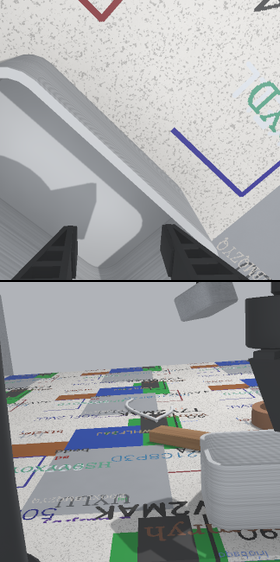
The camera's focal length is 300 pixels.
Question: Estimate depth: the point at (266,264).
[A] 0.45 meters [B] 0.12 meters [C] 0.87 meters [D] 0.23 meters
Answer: [D] 0.23 meters

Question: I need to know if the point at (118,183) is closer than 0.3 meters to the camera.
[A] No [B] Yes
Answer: [B] Yes

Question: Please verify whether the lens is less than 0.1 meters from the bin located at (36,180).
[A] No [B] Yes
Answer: [A] No

